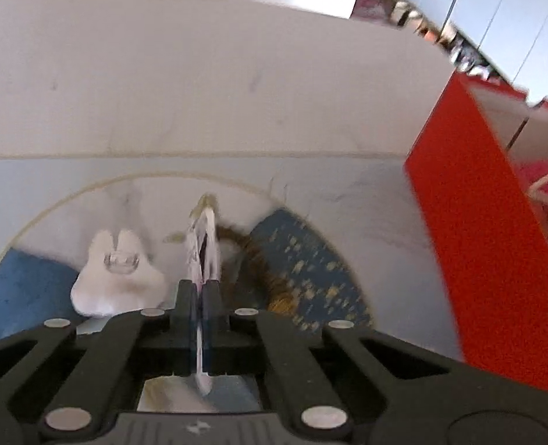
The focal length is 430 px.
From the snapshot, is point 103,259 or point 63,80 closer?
point 103,259

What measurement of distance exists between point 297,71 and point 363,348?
1.312 ft

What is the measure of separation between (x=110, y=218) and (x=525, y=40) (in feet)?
7.515

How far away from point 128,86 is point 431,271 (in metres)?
0.303

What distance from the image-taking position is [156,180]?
0.998 ft

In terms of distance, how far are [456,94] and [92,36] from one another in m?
0.359

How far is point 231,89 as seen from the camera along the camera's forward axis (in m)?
0.392

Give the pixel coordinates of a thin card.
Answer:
(202, 247)

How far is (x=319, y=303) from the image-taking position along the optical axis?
0.910ft

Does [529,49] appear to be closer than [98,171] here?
No

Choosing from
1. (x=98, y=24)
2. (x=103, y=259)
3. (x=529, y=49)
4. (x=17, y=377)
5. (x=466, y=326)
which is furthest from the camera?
(x=529, y=49)

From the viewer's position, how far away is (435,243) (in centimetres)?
33.0

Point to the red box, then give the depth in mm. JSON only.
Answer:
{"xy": [487, 241], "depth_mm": 265}

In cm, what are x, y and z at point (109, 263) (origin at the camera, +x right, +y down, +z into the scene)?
(-9.0, 2.4, 22.7)

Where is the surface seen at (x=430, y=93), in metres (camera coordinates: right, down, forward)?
(0.196, -0.151, 0.490)

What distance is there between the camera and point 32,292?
8.94 inches

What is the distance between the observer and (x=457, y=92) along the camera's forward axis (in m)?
0.300

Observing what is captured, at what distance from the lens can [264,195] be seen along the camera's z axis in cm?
32.2

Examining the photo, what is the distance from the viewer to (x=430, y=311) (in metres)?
0.296
